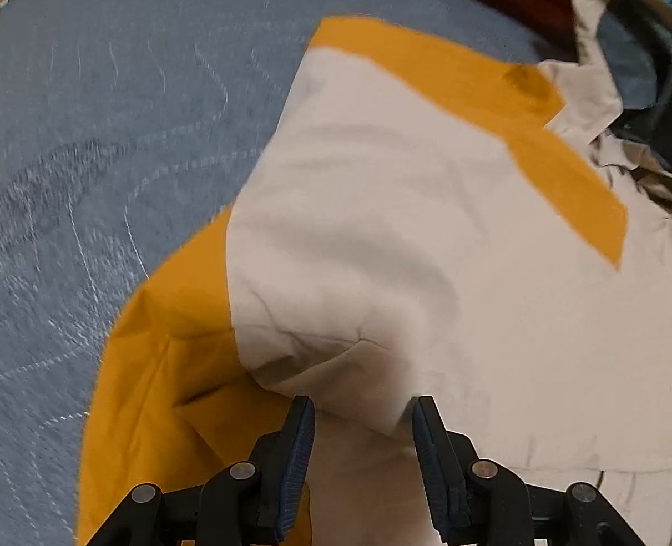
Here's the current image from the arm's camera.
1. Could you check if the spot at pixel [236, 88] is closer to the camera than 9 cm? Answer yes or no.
no
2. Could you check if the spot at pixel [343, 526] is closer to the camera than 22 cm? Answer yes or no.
yes
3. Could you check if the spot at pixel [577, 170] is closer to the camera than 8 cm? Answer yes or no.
no
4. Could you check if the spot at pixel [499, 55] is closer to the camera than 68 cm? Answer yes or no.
yes
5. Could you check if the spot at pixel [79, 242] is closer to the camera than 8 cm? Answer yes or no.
no
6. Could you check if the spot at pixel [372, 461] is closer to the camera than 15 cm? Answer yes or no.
yes
